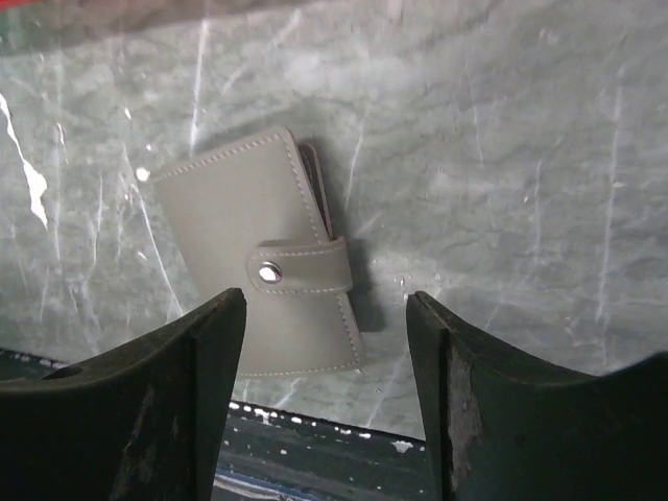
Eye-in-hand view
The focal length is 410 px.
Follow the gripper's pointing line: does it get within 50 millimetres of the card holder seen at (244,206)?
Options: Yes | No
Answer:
Yes
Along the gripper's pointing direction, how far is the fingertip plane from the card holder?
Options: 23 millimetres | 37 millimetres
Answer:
37 millimetres
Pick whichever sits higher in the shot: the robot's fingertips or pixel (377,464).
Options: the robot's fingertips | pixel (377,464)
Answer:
the robot's fingertips
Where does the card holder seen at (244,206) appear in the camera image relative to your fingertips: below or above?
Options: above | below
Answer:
above
